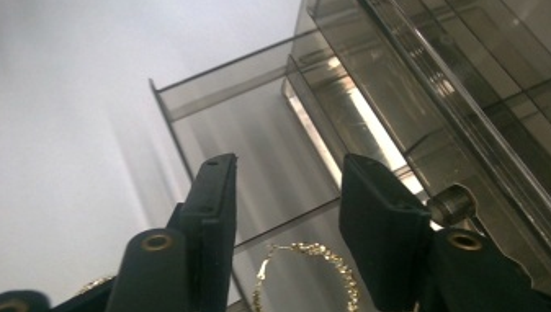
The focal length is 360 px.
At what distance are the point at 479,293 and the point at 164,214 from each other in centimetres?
16.1

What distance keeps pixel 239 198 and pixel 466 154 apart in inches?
4.68

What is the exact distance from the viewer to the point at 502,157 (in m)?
0.103

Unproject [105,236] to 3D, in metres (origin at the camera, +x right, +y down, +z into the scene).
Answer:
(-0.089, 0.042, 0.180)

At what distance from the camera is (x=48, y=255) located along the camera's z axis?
0.565 feet

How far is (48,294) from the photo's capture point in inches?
6.50

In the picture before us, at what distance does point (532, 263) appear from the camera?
0.103 m

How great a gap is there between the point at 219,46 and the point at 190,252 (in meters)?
0.193

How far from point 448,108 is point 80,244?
17.7 cm

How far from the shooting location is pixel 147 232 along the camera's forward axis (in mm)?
69

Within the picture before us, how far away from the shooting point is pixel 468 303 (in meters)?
0.055

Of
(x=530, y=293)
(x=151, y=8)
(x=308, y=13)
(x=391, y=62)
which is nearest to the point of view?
(x=530, y=293)

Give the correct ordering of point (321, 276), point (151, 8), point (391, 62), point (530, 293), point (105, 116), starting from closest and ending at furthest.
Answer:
1. point (530, 293)
2. point (391, 62)
3. point (321, 276)
4. point (105, 116)
5. point (151, 8)

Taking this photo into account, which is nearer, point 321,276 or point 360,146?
point 360,146

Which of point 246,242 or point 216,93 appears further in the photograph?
point 216,93

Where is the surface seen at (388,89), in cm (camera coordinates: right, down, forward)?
(4.1, -2.4, 13.2)

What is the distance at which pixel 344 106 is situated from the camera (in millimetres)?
164

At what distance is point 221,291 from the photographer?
72 mm

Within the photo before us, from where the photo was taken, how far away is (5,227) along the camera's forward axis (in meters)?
0.174

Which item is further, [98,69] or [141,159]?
[98,69]

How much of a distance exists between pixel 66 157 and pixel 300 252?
5.54 inches

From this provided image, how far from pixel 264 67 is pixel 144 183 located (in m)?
0.107

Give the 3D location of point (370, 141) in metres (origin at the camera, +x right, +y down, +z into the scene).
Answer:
(0.040, -0.006, 0.155)
